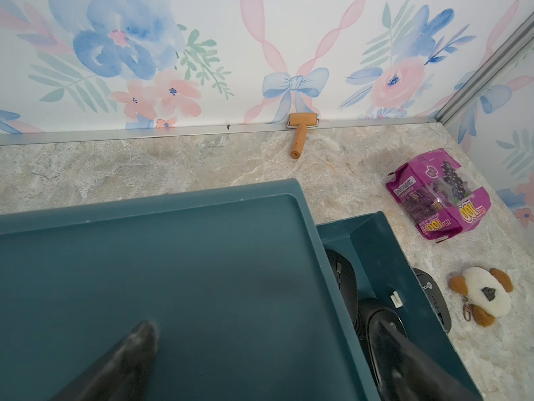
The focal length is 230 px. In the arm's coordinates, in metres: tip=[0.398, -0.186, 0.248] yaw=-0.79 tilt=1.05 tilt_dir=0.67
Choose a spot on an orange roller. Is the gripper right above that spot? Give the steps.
Orange roller: at (300, 135)
Going straight down, the gripper lands at: (260, 332)
Error right in the image ≈ 0.112 m
Error up in the image ≈ 0.348 m
Image right, in the arm's axes = (cos(yaw), sin(yaw)) = (cos(-0.79), sin(-0.79)) = (0.704, -0.710)
Image up, in the arm's axes = (-sin(yaw), cos(yaw)) = (0.710, 0.704)
Move = error right × image right + error up × image up = 0.112 × (0.704, -0.710) + 0.348 × (0.710, 0.704) = (0.326, 0.165) m
Target = tip + move = (0.398, -0.186) + (0.326, 0.165) = (0.724, -0.021) m
Distance to move = √(0.326² + 0.165²) = 0.365 m
Lined up (within 0.02 m)? 0.365 ≥ 0.02, so no
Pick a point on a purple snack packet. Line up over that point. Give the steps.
Purple snack packet: at (437, 195)
Going straight down, the gripper lands at: (260, 332)
Error right in the image ≈ 0.344 m
Error up in the image ≈ 0.217 m
Image right, in the arm's axes = (cos(yaw), sin(yaw)) = (cos(-0.79), sin(-0.79)) = (0.704, -0.710)
Image up, in the arm's axes = (-sin(yaw), cos(yaw)) = (0.710, 0.704)
Move = error right × image right + error up × image up = 0.344 × (0.704, -0.710) + 0.217 × (0.710, 0.704) = (0.396, -0.091) m
Target = tip + move = (0.398, -0.186) + (0.396, -0.091) = (0.794, -0.277) m
Distance to move = √(0.396² + (-0.091)²) = 0.406 m
Lined up already (within 0.02 m)? 0.406 ≥ 0.02, so no
